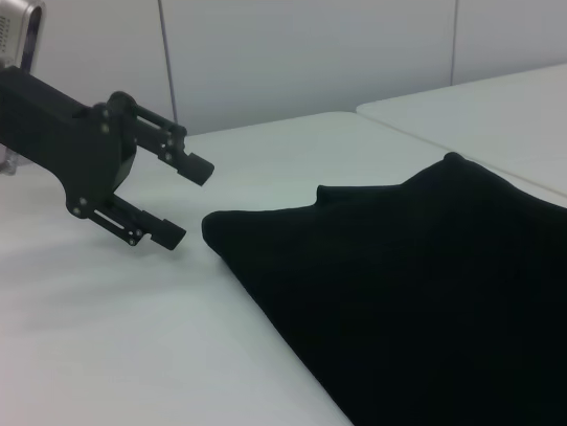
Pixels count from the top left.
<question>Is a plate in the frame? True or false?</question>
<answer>False</answer>
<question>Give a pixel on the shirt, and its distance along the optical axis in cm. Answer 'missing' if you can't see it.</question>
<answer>(x=430, y=303), 37.2 cm</answer>
